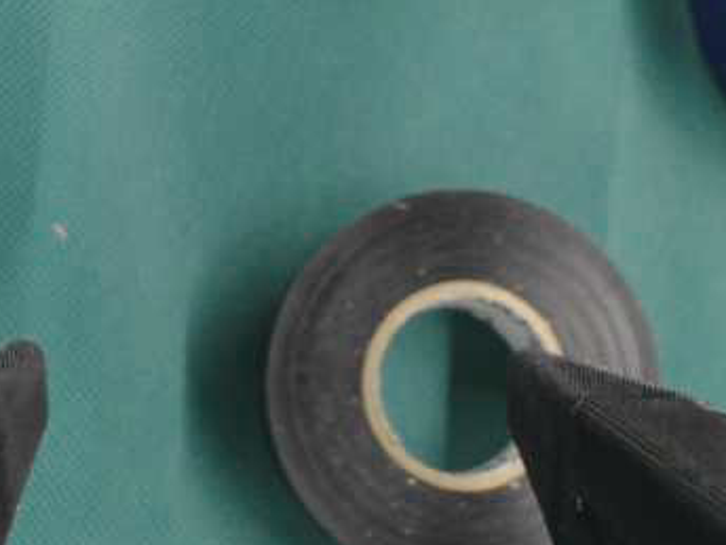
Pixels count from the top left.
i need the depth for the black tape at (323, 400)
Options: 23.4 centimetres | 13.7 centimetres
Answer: 23.4 centimetres
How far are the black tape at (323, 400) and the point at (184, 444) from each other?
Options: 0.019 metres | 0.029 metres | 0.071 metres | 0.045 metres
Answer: 0.029 metres
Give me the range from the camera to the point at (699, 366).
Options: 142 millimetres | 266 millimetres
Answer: 266 millimetres
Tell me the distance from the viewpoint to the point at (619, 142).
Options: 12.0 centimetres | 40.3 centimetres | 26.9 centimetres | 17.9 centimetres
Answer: 26.9 centimetres
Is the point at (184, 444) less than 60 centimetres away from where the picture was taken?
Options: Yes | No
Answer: Yes
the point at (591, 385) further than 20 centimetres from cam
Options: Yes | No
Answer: No
